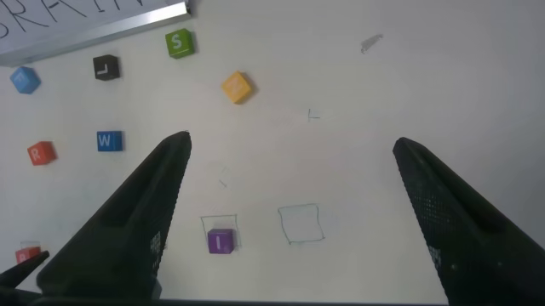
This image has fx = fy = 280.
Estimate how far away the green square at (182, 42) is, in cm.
37.0
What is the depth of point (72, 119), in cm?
41.9
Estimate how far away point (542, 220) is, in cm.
29.3
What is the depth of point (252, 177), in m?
0.362
